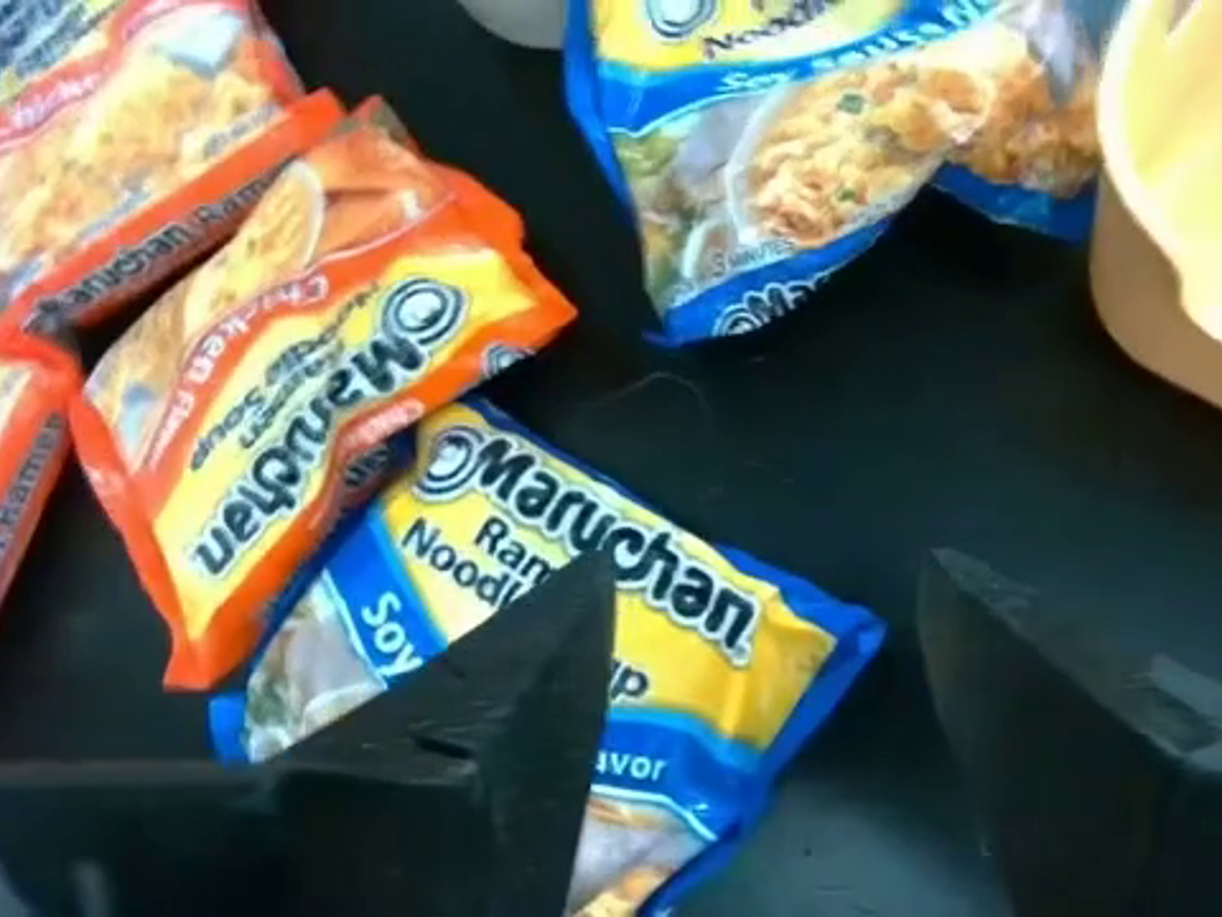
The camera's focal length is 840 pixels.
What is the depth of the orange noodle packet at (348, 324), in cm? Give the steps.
Actual size ≈ 13.4 cm
Opposite edges: (130, 554), (480, 187)
Apparent size = √((480 - 130)² + (554 - 187)²) = 507 px
Depth = focal length × actual size / apparent size = 840 × 13.4 / 507 = 22.2 cm
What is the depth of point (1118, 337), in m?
0.203
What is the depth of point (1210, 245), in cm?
21.1
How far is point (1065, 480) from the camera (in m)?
0.209
